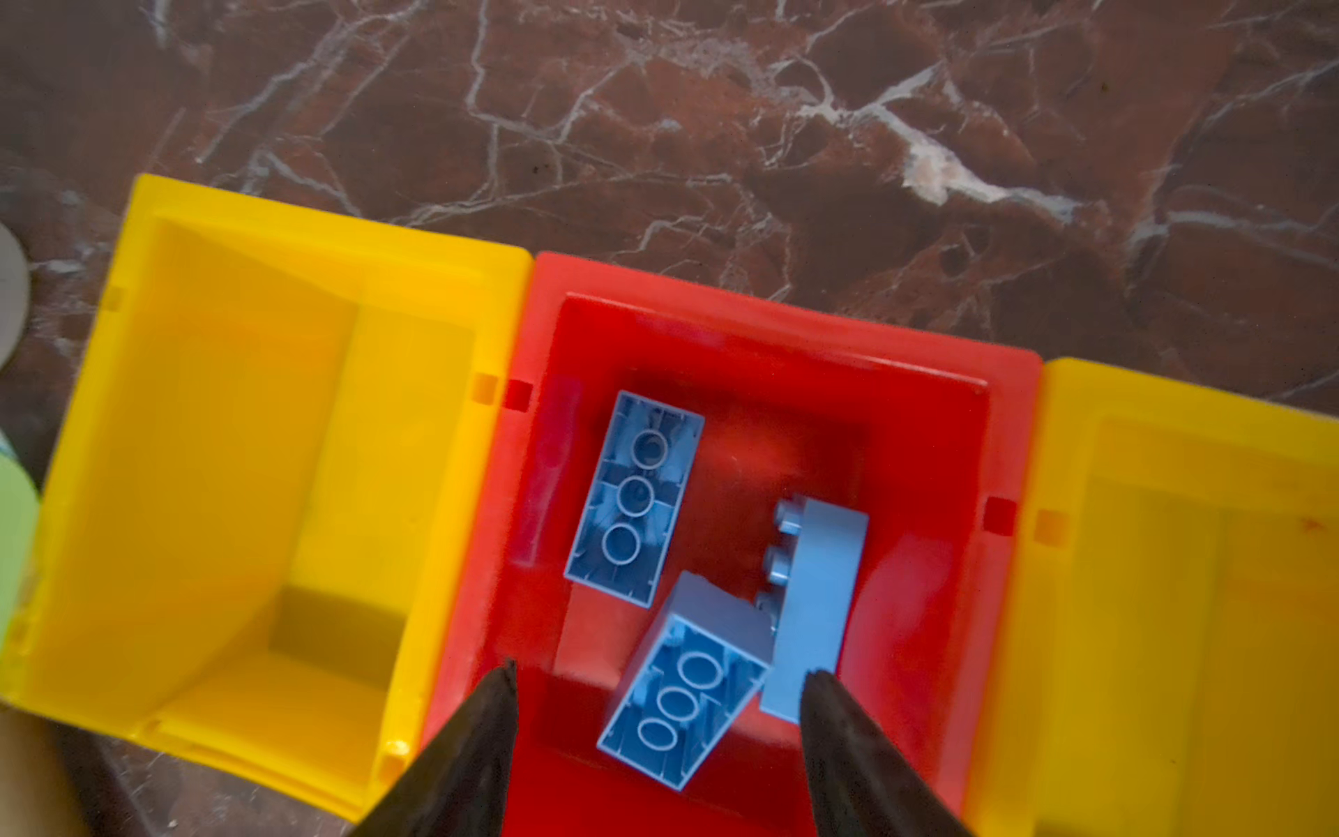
How wide is the blue lego at (634,498) where the fingers would close on it?
Best guess: 1.2 inches.

Taking depth into account, what's the distance between the yellow bin at (262,492) and the blue lego at (634,498)?
I'd say 5.8 inches.

